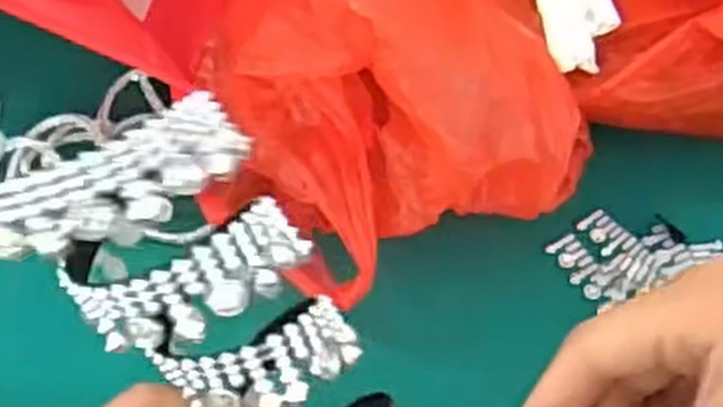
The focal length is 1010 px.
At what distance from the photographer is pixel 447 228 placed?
59.1 centimetres

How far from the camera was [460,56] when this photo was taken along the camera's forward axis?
20.21 inches

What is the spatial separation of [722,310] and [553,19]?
368 millimetres

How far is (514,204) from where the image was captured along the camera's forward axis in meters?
0.55

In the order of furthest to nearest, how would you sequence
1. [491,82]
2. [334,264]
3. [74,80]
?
1. [74,80]
2. [334,264]
3. [491,82]

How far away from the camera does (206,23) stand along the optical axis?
57.5cm

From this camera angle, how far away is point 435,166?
1.685 ft

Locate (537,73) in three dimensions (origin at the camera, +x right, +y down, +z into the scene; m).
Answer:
(0.093, -0.068, 0.537)

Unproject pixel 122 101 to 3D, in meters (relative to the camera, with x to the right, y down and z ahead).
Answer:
(-0.149, -0.063, 0.626)

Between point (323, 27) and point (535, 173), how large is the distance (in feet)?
0.43

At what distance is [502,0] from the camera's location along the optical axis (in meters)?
0.59

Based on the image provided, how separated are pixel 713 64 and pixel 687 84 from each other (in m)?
0.02

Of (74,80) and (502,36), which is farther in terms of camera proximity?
(74,80)

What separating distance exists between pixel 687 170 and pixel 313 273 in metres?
0.24

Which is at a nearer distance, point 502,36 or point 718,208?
point 502,36

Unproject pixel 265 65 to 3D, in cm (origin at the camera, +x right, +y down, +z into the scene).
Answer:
(-4.9, -7.1, 51.8)

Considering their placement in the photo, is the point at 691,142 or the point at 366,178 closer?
the point at 366,178

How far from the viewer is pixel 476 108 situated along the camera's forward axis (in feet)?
1.66

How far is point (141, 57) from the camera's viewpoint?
577 millimetres

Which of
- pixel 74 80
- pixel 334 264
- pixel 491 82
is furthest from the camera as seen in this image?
pixel 74 80

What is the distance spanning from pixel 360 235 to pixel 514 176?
0.09 meters

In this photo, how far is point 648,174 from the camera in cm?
61.9

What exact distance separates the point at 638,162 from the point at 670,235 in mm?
50
